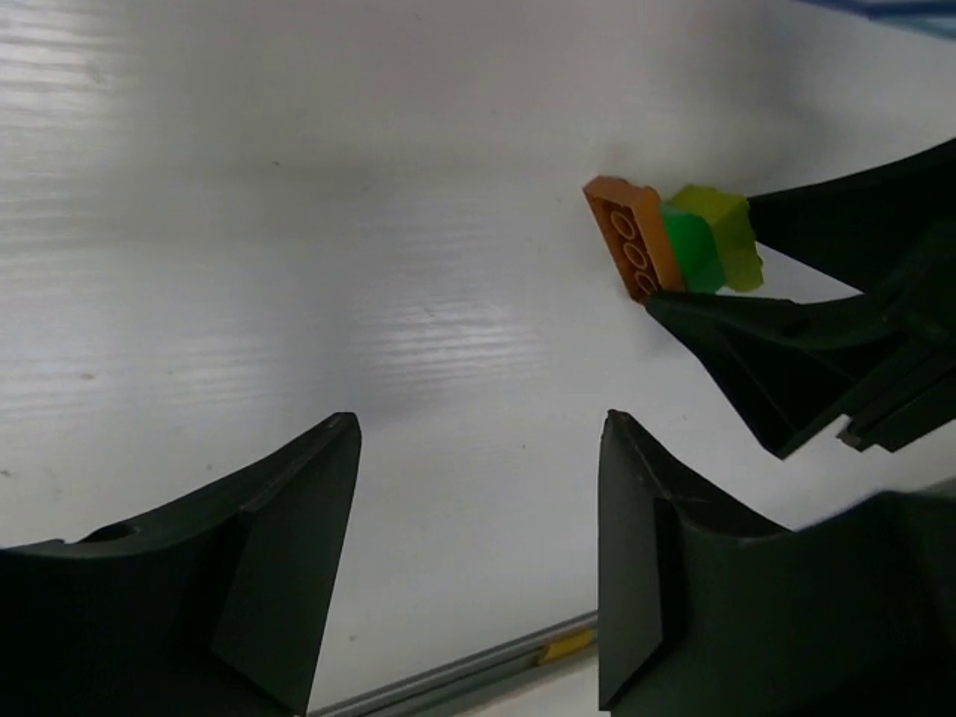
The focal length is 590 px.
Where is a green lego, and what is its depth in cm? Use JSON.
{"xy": [725, 209], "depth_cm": 23.6}
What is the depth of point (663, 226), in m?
0.225
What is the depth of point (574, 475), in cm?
30.9
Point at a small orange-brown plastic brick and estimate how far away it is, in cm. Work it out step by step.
Location: (625, 209)
Endpoints: (614, 178), (662, 287)
Span in pixels = √((662 - 614)² + (287 - 178)²) = 119 px
Physical span ≈ 4.8 cm
Depth = focal length · physical span / span in pixels = 590 · 4.8 / 119 = 23.8 cm
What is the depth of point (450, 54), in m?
0.192
